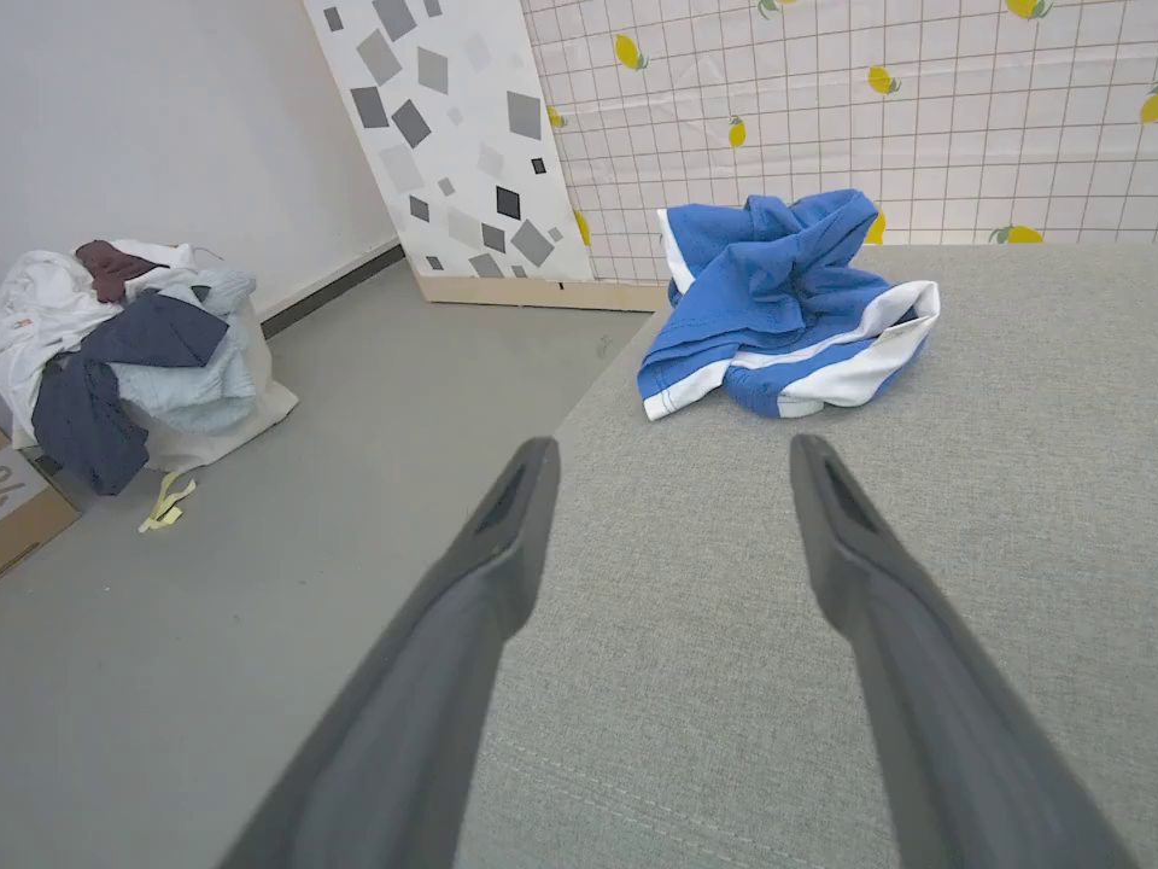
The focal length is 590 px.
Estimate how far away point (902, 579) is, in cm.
7.5
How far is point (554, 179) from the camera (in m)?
1.20
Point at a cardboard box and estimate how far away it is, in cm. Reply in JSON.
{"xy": [0, 523], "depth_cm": 103.5}
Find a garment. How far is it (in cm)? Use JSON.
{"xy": [793, 330], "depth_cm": 37.8}
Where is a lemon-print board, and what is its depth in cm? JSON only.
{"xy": [1034, 122], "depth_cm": 82.3}
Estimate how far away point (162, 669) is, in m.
0.80
